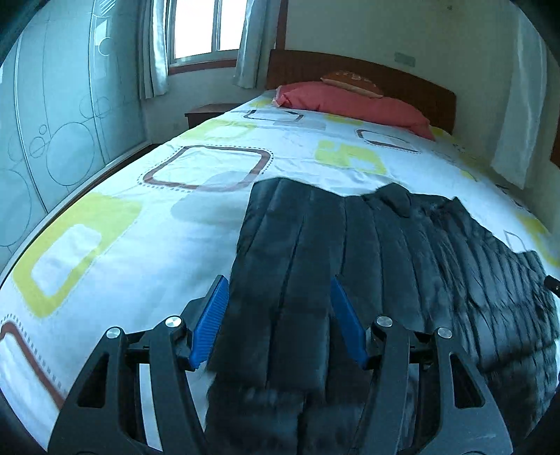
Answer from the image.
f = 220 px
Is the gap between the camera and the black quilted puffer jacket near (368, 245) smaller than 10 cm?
no
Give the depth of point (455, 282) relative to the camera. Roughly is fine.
17 cm
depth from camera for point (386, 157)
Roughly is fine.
53 cm
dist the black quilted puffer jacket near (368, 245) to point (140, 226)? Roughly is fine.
28 cm
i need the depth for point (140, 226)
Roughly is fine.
25 cm
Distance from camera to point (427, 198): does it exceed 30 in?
no
